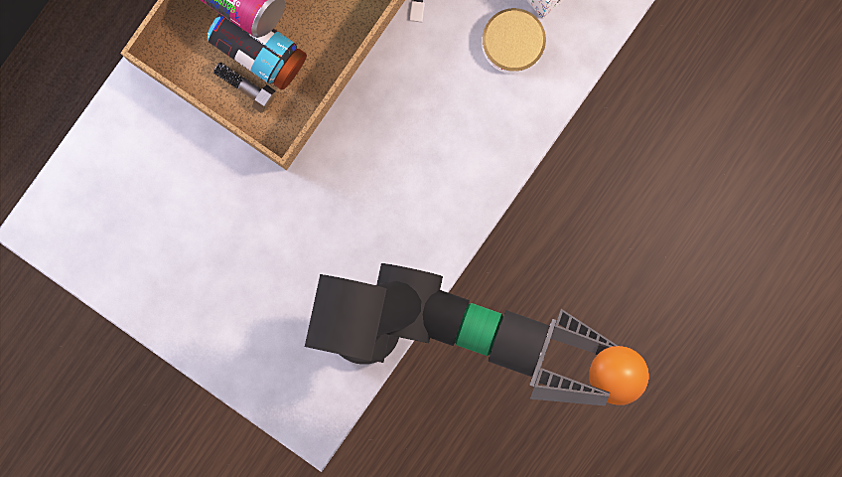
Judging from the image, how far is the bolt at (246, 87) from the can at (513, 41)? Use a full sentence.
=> Taking depth into account, the bolt at (246, 87) and the can at (513, 41) are 0.36 m apart.
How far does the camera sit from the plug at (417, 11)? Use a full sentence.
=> The estimated depth of the plug at (417, 11) from the camera is 2.79 m.
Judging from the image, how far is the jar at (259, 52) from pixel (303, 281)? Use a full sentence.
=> The straight-line distance between the jar at (259, 52) and pixel (303, 281) is 0.31 m.
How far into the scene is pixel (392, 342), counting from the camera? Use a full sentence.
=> In camera coordinates, pixel (392, 342) has a depth of 2.73 m.
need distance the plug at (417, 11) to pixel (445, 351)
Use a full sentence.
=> The distance from the plug at (417, 11) to pixel (445, 351) is 0.94 m.
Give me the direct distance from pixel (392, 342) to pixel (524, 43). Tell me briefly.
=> Straight-line distance, pixel (392, 342) to pixel (524, 43): 0.44 m.
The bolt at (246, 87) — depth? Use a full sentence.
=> Seen from the camera, the bolt at (246, 87) lies at a depth of 2.76 m.
